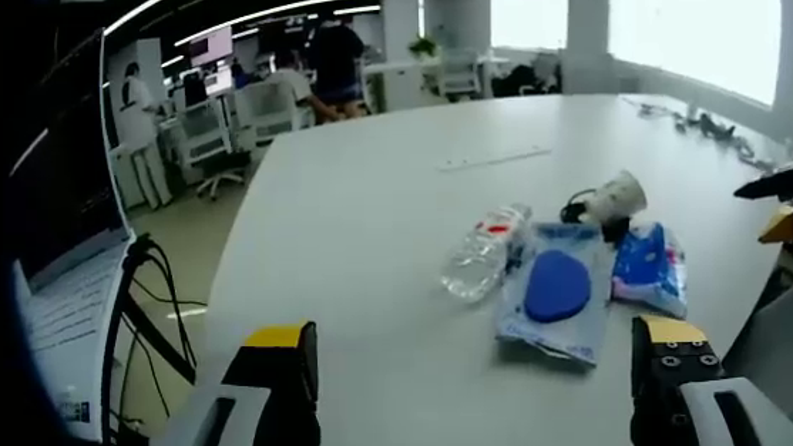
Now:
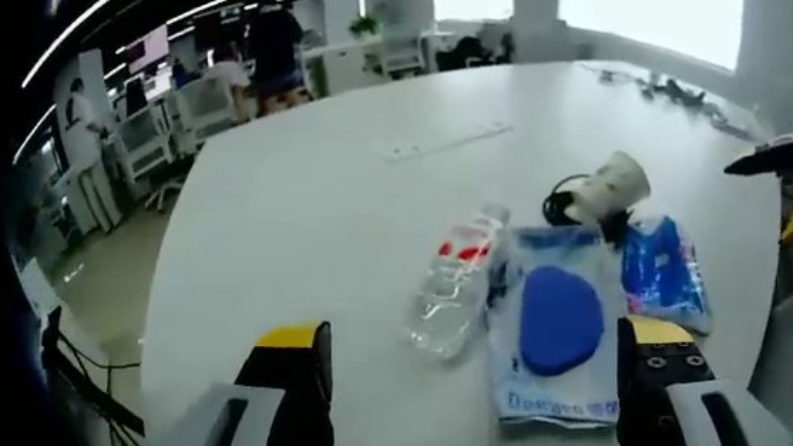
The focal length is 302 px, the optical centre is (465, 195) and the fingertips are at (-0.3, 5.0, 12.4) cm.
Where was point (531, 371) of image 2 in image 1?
[530, 317]
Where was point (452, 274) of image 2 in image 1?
[482, 241]
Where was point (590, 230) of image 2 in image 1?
[591, 228]
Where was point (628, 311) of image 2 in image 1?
[611, 287]
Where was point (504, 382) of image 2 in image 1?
[507, 317]
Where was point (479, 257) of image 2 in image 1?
[503, 233]
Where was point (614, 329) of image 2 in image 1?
[598, 299]
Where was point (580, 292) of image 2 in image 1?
[576, 271]
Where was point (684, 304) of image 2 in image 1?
[657, 286]
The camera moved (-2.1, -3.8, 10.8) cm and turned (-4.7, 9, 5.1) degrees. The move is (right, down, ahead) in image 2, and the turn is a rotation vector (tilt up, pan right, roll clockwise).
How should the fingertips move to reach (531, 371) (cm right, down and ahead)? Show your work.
Same point in image 1: (530, 317)
Lens distortion: too large to triangulate
Estimated depth ≈ 20.4 cm
Right of the camera ≈ 5.2 cm
Down from the camera ≈ 13.8 cm
From the fingertips = (right, down, depth) - fingertips = (5.2, 13.8, 20.4) - (-0.3, 5.0, 12.4) = (5.5, 8.8, 8.0) cm
Between the fingers? no
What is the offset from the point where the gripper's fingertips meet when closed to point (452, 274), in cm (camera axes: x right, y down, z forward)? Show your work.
Same point in image 1: (482, 241)
Lens distortion: small
Without the rotation = (482, 241) rotated by (4.7, -9, -5.1) degrees = (437, 216)
Shift in y = 216 - 274 = -58 px
Pixels from centre = 216 - 195 = 21 px
Depth = (focal length × move down - pixels from centre × move ahead) / shift = (302 × (-3.8) - 21 × 10.8) / (-58) = (-1147.6 - 226.8) / (-58) = -1374.4 / (-58) = 23.7 cm
Right of the camera ≈ -1.1 cm
Down from the camera ≈ 6.4 cm
From the fingertips = (right, down, depth) - fingertips = (-1.1, 6.4, 23.7) - (-0.3, 5.0, 12.4) = (-0.8, 1.4, 11.3) cm
Between the fingers? no
